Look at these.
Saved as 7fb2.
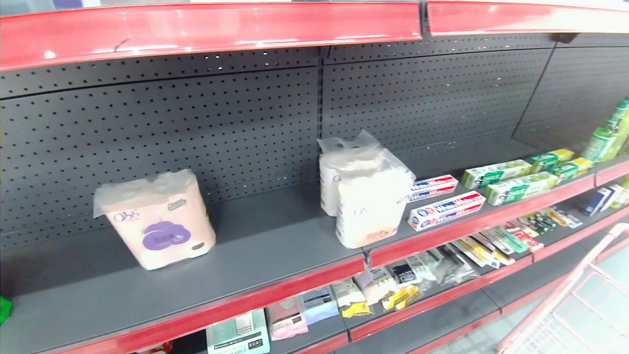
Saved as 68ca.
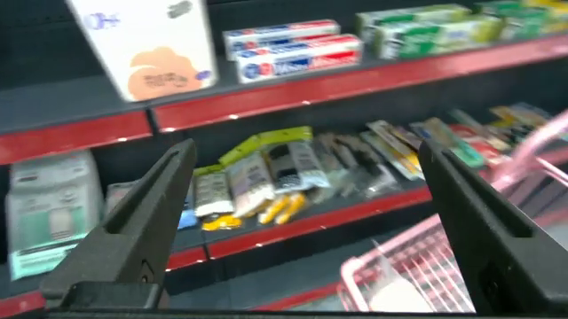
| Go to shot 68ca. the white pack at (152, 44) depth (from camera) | 42 centimeters. |
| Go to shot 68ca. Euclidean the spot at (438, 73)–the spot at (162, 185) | 59 centimeters. |
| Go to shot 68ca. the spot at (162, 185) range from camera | 10 centimeters. |
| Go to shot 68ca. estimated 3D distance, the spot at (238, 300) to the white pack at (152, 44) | 90 centimeters. |
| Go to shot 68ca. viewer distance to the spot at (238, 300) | 103 centimeters. |
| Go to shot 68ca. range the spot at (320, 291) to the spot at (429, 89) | 79 centimeters. |
